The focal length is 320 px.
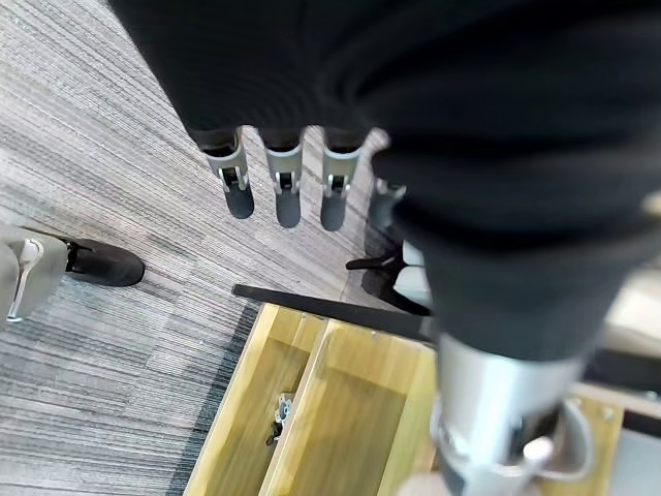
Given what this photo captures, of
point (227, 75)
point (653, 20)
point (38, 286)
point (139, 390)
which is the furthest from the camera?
point (139, 390)

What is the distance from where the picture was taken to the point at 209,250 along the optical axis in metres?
0.621

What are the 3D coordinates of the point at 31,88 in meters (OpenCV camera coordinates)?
(-0.446, -0.263, 0.463)

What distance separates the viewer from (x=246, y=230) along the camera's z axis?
2.178 ft

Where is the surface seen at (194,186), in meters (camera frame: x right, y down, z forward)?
(-0.263, -0.151, 0.599)

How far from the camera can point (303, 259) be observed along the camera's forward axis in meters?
0.753

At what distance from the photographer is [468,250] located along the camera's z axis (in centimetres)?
5.2

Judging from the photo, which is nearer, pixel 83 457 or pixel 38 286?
pixel 38 286

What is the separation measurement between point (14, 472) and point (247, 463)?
0.342 m

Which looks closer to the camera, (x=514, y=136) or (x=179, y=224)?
(x=514, y=136)

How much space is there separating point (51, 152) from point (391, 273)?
67.3 cm

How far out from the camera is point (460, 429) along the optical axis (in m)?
0.075

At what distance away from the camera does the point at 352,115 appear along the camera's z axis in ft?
0.231

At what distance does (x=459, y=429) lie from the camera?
2.97 inches

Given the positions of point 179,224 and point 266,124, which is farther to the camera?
point 179,224

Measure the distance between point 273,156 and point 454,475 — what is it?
14.4 centimetres

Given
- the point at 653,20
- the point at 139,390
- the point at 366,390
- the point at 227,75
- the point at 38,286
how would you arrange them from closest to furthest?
the point at 653,20
the point at 227,75
the point at 38,286
the point at 366,390
the point at 139,390

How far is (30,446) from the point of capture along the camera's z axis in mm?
480

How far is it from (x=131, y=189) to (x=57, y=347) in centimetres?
27.2

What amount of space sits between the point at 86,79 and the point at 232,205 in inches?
21.26

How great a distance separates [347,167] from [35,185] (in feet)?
1.827

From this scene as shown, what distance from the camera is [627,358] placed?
7.60 inches

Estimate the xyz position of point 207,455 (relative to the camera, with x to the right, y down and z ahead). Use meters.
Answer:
(-0.219, 0.316, 0.546)
